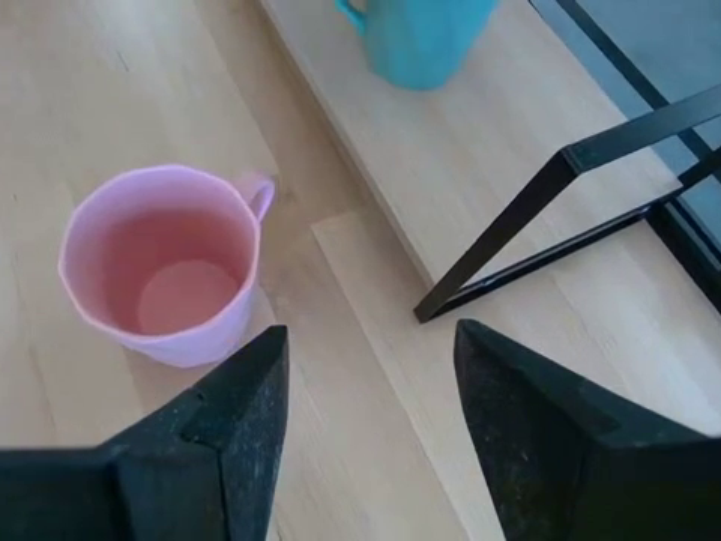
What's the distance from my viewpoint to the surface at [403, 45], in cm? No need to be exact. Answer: approx. 32 centimetres
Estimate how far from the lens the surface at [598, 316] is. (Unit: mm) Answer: approx. 346 millimetres
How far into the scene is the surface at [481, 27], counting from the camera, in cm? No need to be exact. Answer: approx. 32 centimetres
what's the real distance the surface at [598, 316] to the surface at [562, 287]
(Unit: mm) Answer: approx. 30 millimetres
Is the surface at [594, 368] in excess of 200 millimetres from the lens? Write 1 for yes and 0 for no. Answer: 1
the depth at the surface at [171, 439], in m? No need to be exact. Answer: approx. 0.06 metres
